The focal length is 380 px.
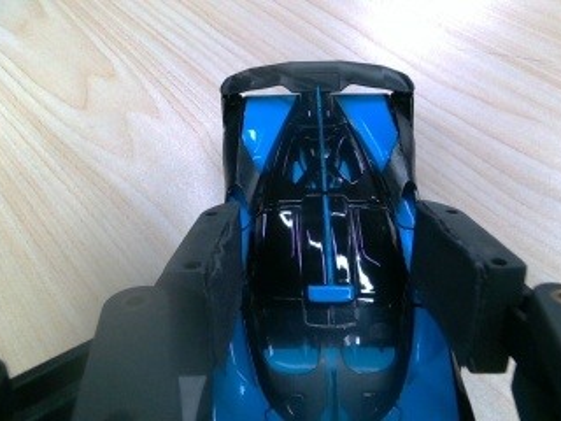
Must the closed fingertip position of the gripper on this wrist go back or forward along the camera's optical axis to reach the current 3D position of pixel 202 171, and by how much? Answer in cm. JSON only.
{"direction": "forward", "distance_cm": 4.7}

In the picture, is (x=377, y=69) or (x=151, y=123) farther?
(x=151, y=123)

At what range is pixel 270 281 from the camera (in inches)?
3.45

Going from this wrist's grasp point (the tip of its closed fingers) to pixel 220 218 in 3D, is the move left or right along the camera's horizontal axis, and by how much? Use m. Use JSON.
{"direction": "left", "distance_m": 0.027}

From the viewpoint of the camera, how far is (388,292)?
8.5cm

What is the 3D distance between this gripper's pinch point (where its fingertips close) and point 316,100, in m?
0.042

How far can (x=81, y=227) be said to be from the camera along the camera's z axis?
0.487ft

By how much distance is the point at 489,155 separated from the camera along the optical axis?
0.506 feet

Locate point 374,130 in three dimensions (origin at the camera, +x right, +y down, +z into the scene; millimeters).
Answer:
(29, -24, 115)

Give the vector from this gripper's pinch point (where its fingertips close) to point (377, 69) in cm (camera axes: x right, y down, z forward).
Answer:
(2.0, -5.4, 1.5)

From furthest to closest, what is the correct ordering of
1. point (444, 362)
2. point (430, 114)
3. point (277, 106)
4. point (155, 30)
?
point (155, 30), point (430, 114), point (277, 106), point (444, 362)

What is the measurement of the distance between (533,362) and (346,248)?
0.134 ft

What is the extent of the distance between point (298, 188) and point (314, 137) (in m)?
0.020

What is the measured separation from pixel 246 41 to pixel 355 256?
0.511ft

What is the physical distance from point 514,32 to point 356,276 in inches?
7.34

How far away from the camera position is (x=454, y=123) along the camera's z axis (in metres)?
0.164

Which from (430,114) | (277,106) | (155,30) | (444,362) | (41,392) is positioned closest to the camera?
(41,392)

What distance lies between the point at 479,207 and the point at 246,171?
0.092 meters

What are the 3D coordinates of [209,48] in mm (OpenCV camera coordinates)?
(-37, -84, 199)

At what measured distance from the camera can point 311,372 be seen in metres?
0.082

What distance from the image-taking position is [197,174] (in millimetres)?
158

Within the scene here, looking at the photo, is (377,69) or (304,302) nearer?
(304,302)

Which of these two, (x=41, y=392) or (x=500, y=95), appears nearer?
(x=41, y=392)

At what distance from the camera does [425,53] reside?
0.618 ft

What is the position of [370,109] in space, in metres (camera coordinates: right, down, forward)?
(0.029, -0.032, 0.120)

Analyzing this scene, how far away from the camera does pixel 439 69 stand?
182 millimetres

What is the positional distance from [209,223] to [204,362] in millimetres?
29
